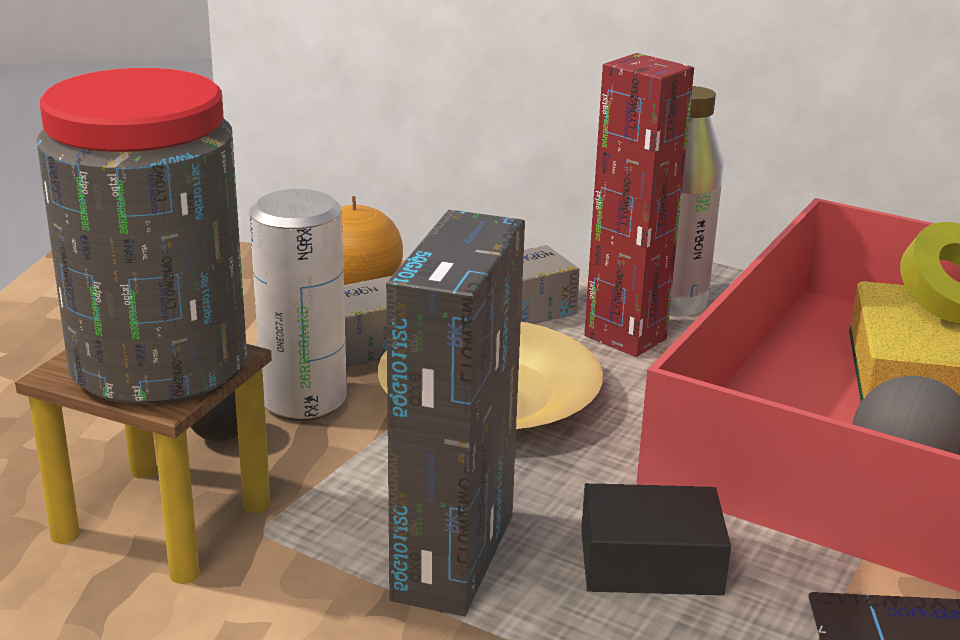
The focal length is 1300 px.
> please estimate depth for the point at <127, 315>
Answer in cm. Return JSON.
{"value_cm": 59.5}
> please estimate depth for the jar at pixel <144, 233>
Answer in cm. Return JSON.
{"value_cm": 57.7}
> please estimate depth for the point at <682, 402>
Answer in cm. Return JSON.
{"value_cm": 70.6}
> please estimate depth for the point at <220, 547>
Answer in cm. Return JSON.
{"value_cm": 68.3}
